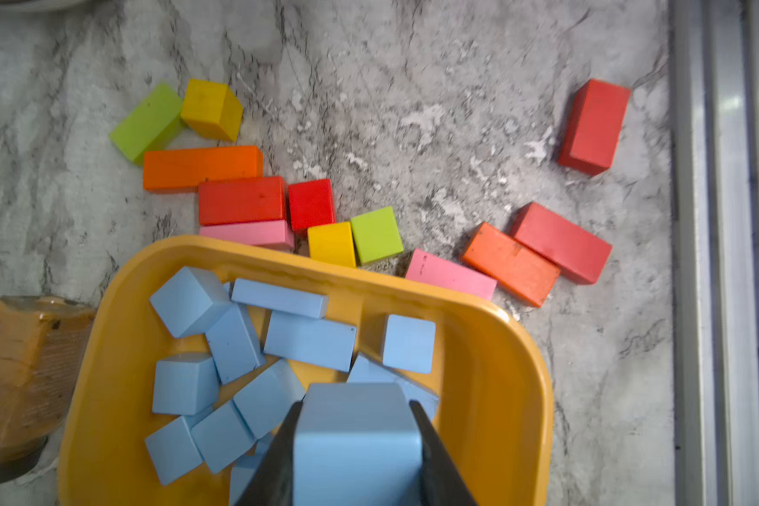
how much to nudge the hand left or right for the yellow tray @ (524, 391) My estimate is 92 mm to the right.
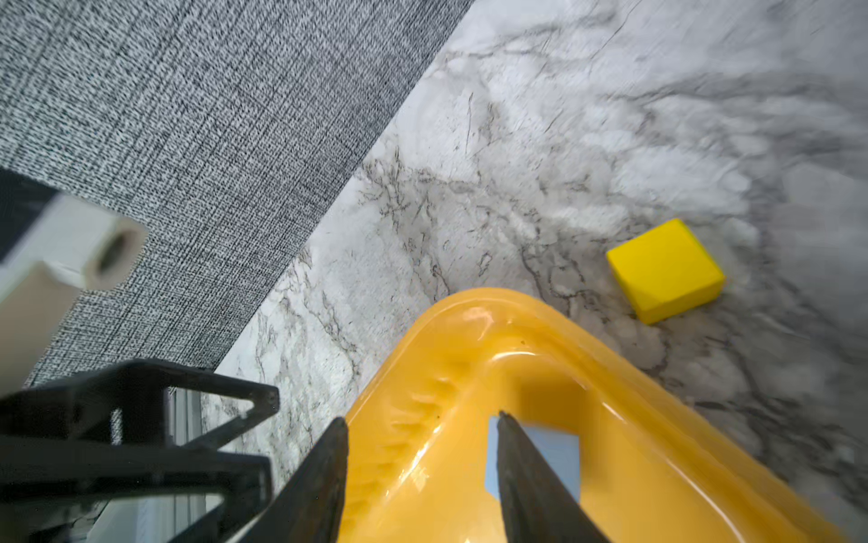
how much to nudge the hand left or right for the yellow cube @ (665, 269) My estimate is 102 mm to the right.
